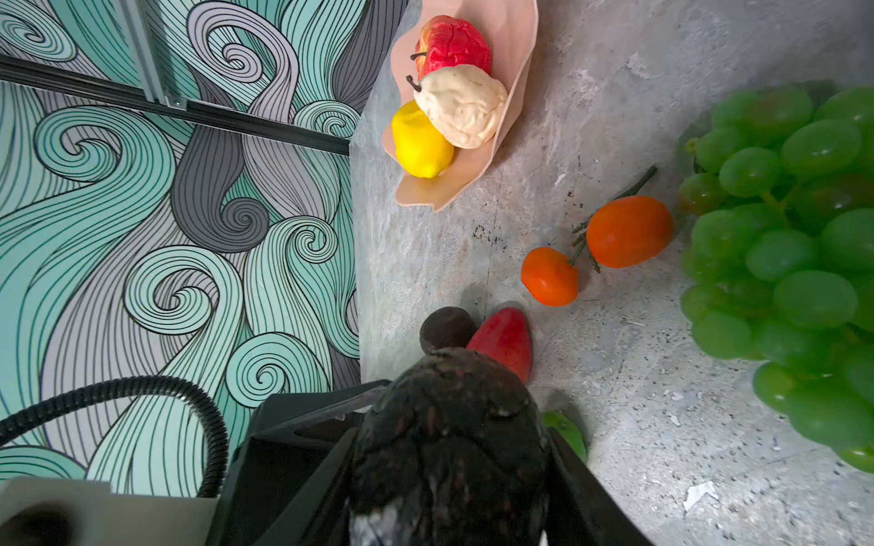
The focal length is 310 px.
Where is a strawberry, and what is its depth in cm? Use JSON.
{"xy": [505, 338], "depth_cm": 25.3}
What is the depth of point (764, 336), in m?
0.110
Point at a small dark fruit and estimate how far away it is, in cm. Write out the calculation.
Location: (444, 326)
Endpoints: (419, 334), (475, 322)
Size in the image = sqrt((475 - 419)^2 + (334 - 322)^2) = 57 px
Physical size ≈ 5.7 cm
Depth = focal length * physical size / size in the image = 310 * 5.7 / 57 = 31.0 cm
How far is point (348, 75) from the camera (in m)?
0.665
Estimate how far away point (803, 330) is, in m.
0.102
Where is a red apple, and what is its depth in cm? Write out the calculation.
Location: (454, 42)
Endpoints: (416, 48), (487, 44)
Size in the image = sqrt((487 - 416)^2 + (48 - 44)^2) = 71 px
Physical size ≈ 6.9 cm
Depth = focal length * physical size / size in the image = 310 * 6.9 / 71 = 30.1 cm
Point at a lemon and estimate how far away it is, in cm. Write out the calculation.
Location: (419, 141)
Endpoints: (393, 117), (441, 172)
Size in the image = sqrt((441 - 393)^2 + (172 - 117)^2) = 73 px
Physical size ≈ 7.3 cm
Depth = focal length * physical size / size in the image = 310 * 7.3 / 73 = 31.0 cm
